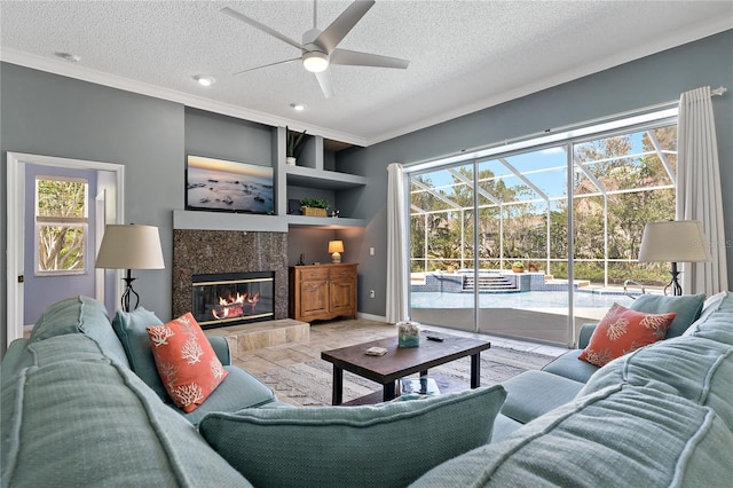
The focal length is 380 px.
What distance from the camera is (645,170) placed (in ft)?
12.5

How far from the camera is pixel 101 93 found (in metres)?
3.97

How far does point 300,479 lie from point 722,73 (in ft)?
14.1

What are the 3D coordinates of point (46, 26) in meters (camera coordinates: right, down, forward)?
(-2.54, -1.72, 3.05)

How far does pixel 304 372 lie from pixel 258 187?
9.00 feet

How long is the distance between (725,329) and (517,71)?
3.37 metres

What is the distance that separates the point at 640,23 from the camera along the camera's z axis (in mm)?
3082

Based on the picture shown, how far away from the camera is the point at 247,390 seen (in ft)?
6.16

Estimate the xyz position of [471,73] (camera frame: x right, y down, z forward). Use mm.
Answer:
(1070, -1737, 3928)

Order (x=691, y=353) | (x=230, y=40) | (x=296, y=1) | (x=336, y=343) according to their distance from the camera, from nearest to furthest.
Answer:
(x=691, y=353), (x=296, y=1), (x=230, y=40), (x=336, y=343)

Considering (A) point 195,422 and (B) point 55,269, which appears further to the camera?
(B) point 55,269

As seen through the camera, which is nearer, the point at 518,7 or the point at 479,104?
the point at 518,7

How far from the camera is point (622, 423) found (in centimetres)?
55

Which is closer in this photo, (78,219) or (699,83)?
(699,83)

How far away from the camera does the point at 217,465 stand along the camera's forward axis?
520mm

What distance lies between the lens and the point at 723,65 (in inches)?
123

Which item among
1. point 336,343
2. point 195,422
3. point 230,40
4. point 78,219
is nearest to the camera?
point 195,422

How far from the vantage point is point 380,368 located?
2.24 metres

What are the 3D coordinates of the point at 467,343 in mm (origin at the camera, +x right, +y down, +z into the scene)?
(757, 740, 2871)

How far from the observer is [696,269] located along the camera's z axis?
125 inches

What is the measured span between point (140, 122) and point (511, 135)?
4.16m

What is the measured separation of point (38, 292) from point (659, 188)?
766 cm

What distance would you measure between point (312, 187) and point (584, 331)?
478 centimetres
